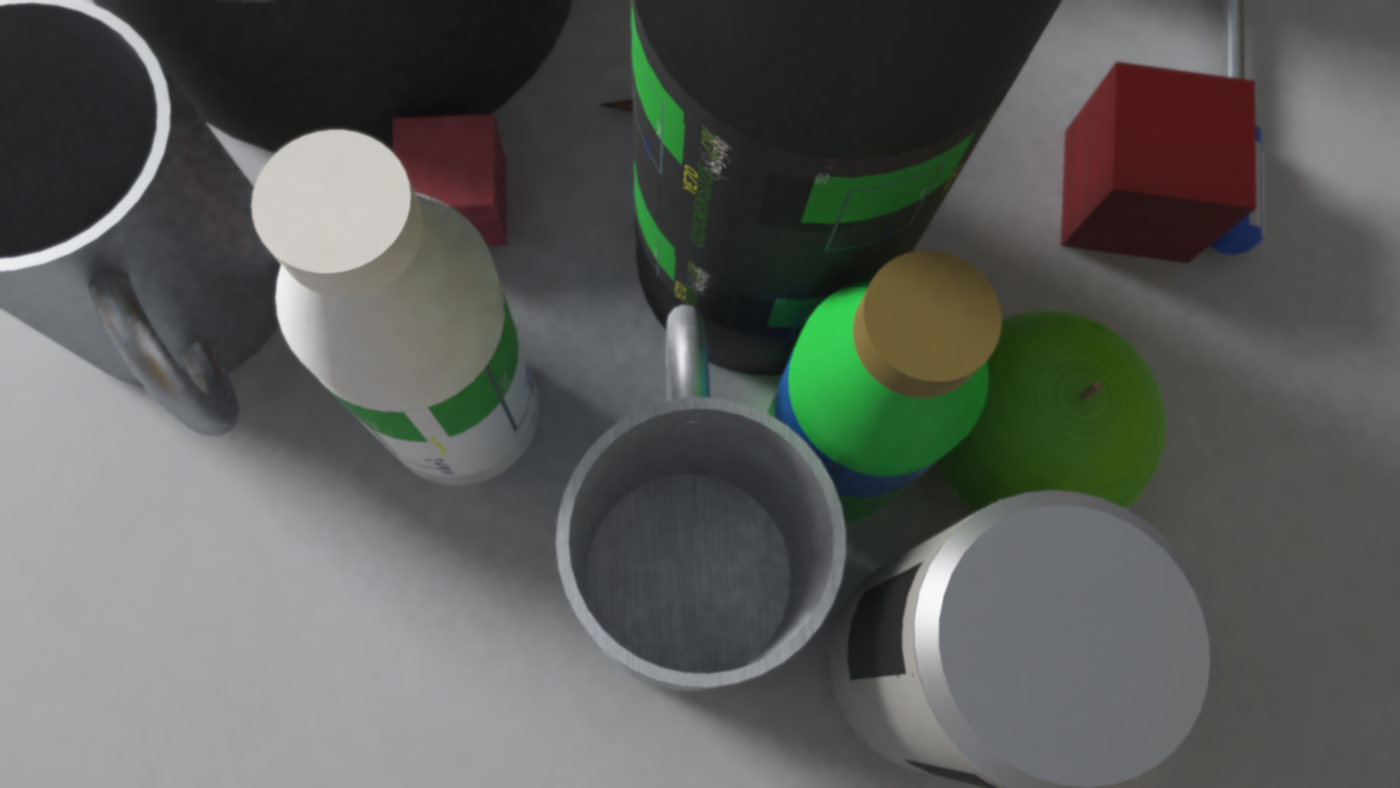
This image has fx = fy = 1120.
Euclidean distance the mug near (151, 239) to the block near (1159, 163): 11.6 in
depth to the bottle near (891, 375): 9.5 in
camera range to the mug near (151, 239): 11.2 in
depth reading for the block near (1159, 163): 13.9 in
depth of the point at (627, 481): 13.3 in
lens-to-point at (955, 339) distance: 9.4 in
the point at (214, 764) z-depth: 13.1 in
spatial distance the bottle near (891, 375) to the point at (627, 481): 4.7 in
